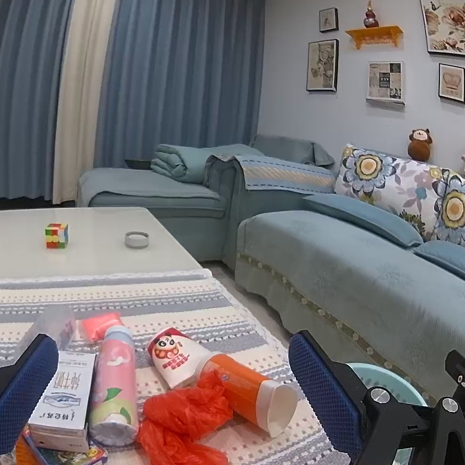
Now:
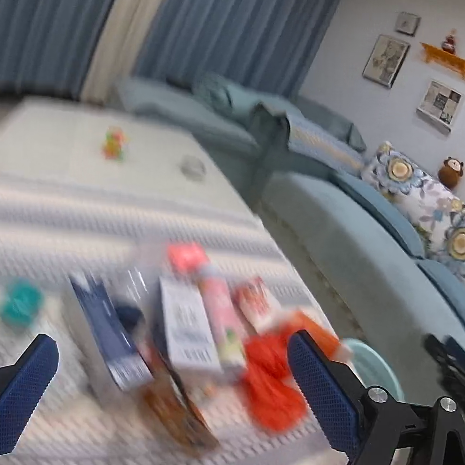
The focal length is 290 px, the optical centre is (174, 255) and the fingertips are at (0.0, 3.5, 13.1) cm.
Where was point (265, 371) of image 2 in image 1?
[162, 429]
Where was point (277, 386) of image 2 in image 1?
[179, 445]
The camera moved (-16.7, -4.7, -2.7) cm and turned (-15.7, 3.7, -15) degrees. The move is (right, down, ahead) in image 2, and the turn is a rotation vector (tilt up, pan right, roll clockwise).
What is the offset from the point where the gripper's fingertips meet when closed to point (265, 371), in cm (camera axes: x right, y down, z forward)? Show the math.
Match in image 1: (162, 429)
Lens distortion: too large to triangulate
Estimated depth ≈ 30.4 cm
Right of the camera ≈ 10.6 cm
Down from the camera ≈ 13.5 cm
From the fingertips = (right, down, depth) - fingertips = (10.6, 13.5, 30.4) - (0.0, 3.5, 13.1) = (10.6, 10.0, 17.3) cm
Between the fingers? no
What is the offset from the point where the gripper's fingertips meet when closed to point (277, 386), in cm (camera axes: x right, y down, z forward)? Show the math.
Match in image 1: (179, 445)
Lens distortion: too large to triangulate
Estimated depth ≈ 29.8 cm
Right of the camera ≈ 12.0 cm
Down from the camera ≈ 15.3 cm
From the fingertips = (right, down, depth) - fingertips = (12.0, 15.3, 29.8) - (0.0, 3.5, 13.1) = (12.0, 11.8, 16.7) cm
Between the fingers? no
